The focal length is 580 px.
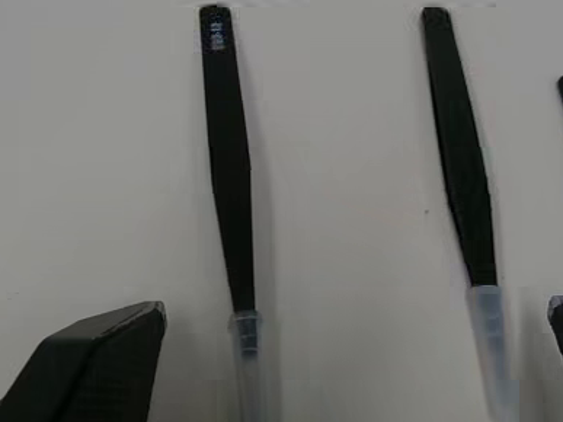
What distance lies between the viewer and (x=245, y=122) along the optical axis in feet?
0.440

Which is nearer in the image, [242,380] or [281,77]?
[242,380]

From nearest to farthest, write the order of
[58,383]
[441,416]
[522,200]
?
[58,383], [441,416], [522,200]

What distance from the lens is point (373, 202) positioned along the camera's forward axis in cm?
12.4

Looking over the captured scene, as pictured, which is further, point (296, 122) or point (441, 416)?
point (296, 122)

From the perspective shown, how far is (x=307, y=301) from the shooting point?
10.8 centimetres

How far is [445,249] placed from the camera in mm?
117

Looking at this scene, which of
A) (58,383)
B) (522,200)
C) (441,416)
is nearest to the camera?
(58,383)

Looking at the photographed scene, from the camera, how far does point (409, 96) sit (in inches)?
5.73

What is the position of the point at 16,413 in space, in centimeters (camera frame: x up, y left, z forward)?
(-2.2, 2.8, 6.1)

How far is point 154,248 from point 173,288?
1.0 cm

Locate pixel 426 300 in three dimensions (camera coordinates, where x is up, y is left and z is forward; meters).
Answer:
(-0.017, -0.028, 0.109)

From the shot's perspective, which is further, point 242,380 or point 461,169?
point 461,169

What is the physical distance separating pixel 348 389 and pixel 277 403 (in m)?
0.013

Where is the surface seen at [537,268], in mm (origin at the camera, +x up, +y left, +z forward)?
(-12, -53, 114)

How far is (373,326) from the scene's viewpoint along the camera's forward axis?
105 mm

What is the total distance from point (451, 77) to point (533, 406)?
8.5 centimetres

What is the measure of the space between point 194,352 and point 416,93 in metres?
0.087

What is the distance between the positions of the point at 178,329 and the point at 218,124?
2.00 inches

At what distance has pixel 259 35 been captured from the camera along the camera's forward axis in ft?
0.517

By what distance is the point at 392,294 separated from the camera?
0.110 m

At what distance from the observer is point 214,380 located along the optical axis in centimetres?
9.8

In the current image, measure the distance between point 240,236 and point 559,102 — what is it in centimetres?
9.3
